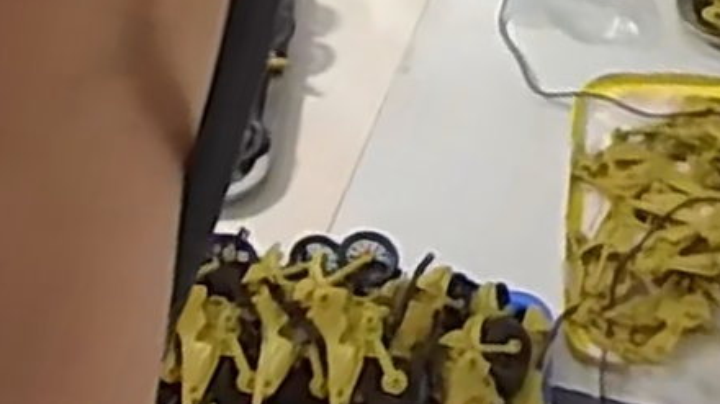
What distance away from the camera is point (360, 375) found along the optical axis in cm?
71.1

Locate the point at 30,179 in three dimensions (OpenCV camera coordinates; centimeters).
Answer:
(-3.0, -0.2, 11.8)

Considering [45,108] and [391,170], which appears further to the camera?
[391,170]

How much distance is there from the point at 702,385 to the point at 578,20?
351 millimetres

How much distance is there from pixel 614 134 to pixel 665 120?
4.1 cm

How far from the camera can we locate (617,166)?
34.59 inches

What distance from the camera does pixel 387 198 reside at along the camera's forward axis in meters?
0.909

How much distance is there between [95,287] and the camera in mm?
129

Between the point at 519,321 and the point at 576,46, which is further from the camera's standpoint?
the point at 576,46

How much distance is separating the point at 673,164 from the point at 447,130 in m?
0.183

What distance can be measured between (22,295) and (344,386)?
59.1 cm

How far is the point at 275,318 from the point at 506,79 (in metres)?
0.335

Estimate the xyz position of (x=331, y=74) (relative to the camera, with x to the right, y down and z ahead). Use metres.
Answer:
(-0.022, -0.103, 0.984)

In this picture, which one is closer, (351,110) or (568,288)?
(568,288)

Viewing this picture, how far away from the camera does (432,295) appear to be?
0.734 metres

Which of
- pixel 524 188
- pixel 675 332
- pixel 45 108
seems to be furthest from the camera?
pixel 524 188

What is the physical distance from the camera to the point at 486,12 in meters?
1.012

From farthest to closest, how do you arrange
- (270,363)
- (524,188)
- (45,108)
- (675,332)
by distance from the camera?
(524,188) → (675,332) → (270,363) → (45,108)

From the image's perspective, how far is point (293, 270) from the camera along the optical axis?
0.732 meters

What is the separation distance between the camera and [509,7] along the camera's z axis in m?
1.007

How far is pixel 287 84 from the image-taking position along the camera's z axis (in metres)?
0.968

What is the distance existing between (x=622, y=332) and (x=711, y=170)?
147 mm

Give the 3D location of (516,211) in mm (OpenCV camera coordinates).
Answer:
(116, 7, 886)
